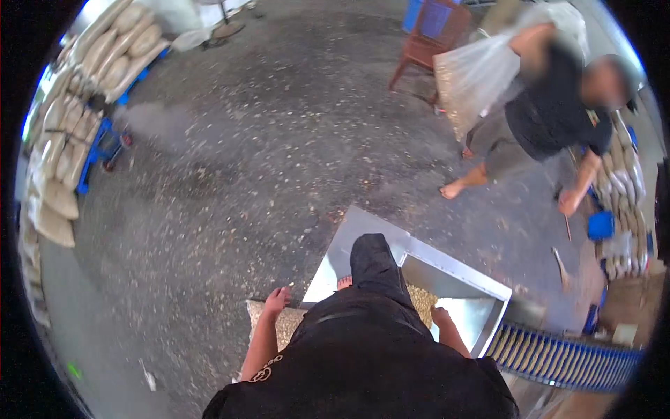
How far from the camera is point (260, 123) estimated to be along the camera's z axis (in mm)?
1421

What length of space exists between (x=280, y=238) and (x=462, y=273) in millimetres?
1327

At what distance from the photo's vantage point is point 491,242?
1.458 metres

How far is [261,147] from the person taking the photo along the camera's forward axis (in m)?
1.408

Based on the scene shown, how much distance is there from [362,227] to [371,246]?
0.665 m

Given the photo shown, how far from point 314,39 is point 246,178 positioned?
55.36 inches

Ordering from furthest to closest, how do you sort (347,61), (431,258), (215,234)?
(347,61) → (431,258) → (215,234)

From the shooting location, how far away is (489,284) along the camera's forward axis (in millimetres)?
1402

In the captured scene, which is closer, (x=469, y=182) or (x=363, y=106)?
(x=469, y=182)

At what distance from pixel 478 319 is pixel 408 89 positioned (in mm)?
2113

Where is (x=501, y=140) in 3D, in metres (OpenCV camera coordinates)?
(0.864, -0.389, 0.905)

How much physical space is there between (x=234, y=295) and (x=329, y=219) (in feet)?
2.701

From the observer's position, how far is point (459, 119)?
99.1 centimetres

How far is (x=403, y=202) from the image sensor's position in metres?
1.457

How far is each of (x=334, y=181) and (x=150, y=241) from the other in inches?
60.07

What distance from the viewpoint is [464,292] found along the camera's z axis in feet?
4.732

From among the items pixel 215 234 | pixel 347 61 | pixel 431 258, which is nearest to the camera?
pixel 215 234

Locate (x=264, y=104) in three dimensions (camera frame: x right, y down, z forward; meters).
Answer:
(-0.623, -0.827, 1.457)

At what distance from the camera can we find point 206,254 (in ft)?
4.034

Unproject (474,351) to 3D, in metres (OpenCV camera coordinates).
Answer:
(1.197, 1.295, 1.391)

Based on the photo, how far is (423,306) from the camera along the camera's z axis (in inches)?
66.19

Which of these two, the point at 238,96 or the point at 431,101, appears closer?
the point at 238,96

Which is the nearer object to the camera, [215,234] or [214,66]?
[215,234]
